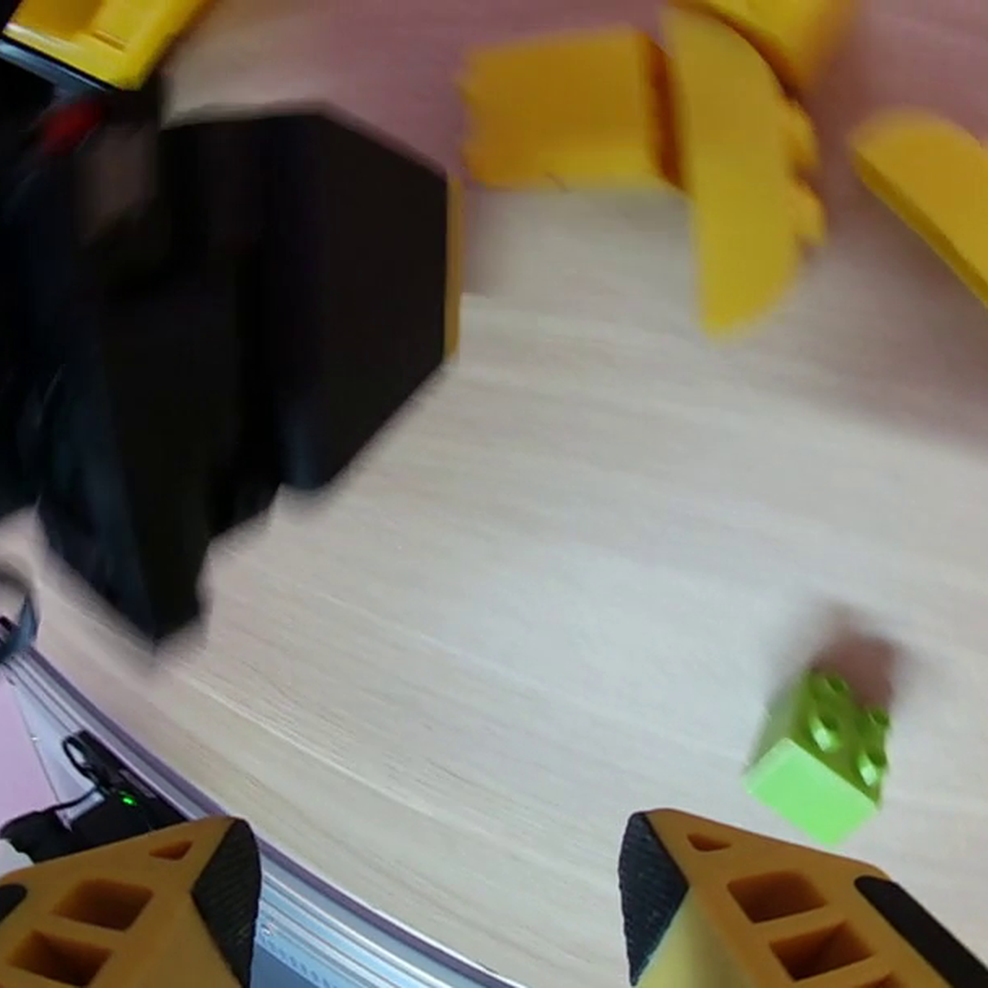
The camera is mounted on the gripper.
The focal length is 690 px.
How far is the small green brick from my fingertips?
about 8.8 cm

